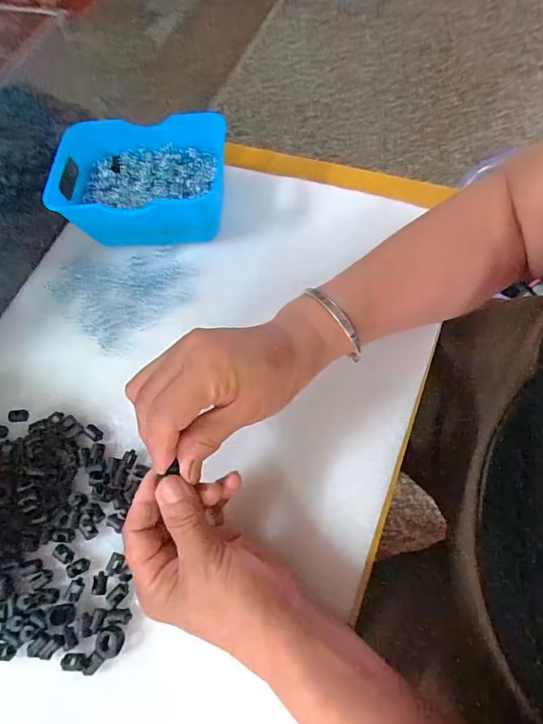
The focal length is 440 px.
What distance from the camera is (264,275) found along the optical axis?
0.41 m

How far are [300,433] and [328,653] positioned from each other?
145 millimetres

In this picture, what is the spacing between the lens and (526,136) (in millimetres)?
1073

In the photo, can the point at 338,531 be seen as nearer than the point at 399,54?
Yes

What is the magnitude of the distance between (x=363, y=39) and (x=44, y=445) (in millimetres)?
1373

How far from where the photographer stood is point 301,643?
24.0cm

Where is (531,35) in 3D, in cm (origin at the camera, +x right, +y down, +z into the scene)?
(71.8, -90.4, 122.2)

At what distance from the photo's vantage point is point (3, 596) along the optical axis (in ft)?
1.01

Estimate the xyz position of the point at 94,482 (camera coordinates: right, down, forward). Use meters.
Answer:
(-0.133, 0.091, 0.333)

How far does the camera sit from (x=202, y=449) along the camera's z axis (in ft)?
0.86

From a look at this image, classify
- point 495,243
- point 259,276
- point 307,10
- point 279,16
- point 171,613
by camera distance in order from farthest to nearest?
point 307,10 > point 279,16 > point 259,276 > point 495,243 > point 171,613

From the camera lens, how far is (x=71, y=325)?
398 millimetres

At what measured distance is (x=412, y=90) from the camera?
1.14 metres

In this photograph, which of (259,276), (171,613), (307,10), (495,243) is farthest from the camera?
(307,10)

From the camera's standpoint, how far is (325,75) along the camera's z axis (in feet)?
3.89

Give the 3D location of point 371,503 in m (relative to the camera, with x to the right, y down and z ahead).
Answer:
(0.071, 0.101, 0.315)

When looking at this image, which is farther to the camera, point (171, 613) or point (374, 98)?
point (374, 98)

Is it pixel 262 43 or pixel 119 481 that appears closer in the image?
pixel 119 481

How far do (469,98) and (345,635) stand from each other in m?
1.29

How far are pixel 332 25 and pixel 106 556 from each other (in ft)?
4.71

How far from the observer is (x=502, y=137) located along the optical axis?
1.09 meters

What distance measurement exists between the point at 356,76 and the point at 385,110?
0.471 feet

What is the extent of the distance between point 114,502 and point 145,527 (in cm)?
7.2
